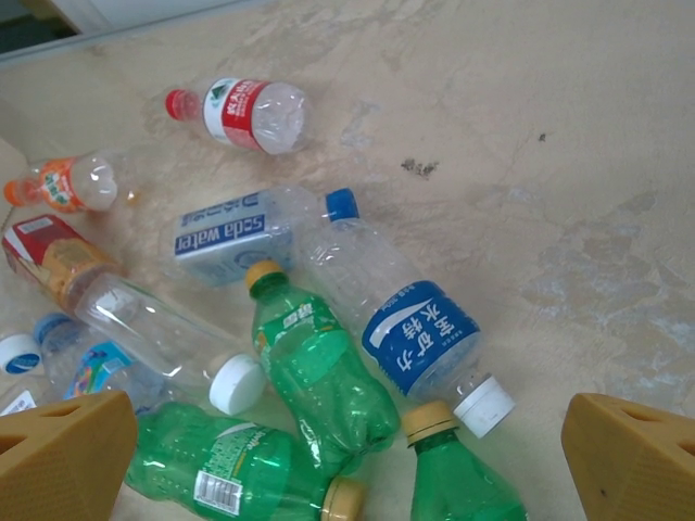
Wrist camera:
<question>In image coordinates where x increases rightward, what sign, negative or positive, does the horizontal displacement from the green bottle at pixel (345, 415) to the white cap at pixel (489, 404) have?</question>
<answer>Positive.</answer>
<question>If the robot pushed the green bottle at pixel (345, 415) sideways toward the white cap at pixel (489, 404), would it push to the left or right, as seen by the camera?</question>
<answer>Right.</answer>
